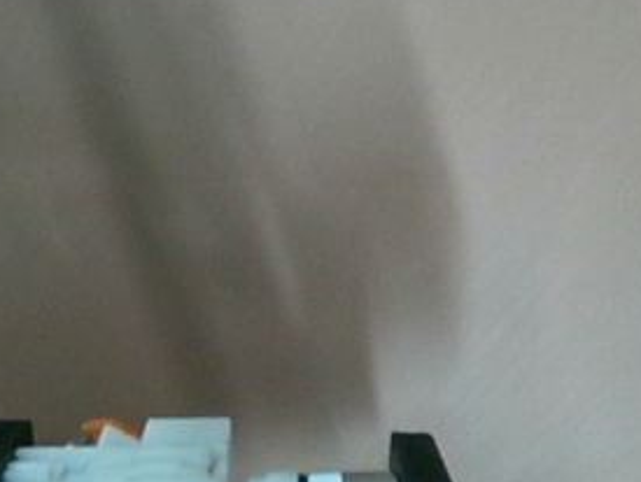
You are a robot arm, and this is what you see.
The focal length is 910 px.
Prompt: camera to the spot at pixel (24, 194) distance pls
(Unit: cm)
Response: 16 cm

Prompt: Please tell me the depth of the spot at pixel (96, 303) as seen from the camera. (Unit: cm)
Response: 17 cm

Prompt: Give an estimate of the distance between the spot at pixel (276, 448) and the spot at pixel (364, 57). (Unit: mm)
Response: 76 mm

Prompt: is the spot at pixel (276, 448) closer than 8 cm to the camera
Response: no

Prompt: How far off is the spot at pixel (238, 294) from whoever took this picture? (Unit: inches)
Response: 7 in

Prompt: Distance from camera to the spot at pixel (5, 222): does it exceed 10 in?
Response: no

